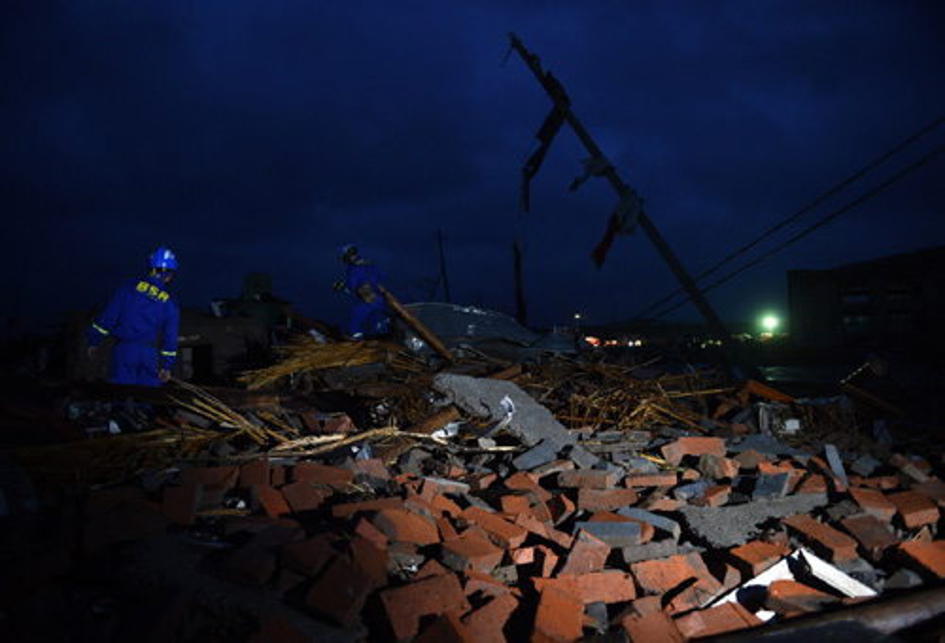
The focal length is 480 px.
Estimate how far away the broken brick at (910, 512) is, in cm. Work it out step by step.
Edges: (887, 496), (938, 519)
True span ≈ 36.0 cm
Apparent span = sqrt((938 - 887)^2 + (519 - 496)^2) = 56 px
Distance = focal length * true span / apparent span = 480 * 36.0 / 56 = 308.6 cm
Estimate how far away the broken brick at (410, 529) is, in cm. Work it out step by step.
Edges: (372, 521), (438, 531)
True span ≈ 31.3 cm
Apparent span = sqrt((438 - 372)^2 + (531 - 521)^2) = 67 px
Distance = focal length * true span / apparent span = 480 * 31.3 / 67 = 224.2 cm
